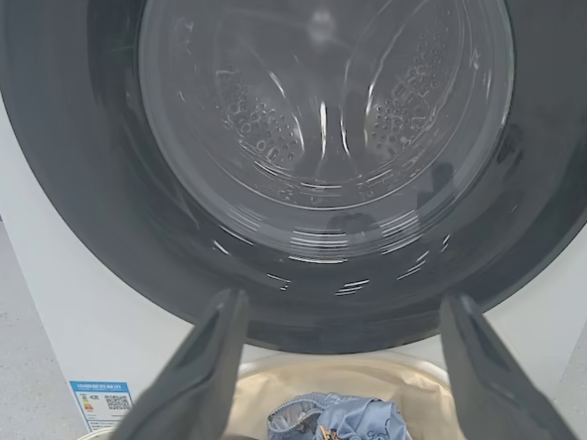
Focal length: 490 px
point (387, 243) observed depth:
18.9 inches
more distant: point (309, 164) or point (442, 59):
Point (309, 164)
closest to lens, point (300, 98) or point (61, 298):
Point (300, 98)
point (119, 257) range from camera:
18.6 inches
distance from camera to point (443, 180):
17.9 inches
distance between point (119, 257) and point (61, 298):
4.7 inches
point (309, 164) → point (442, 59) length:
6.2 inches
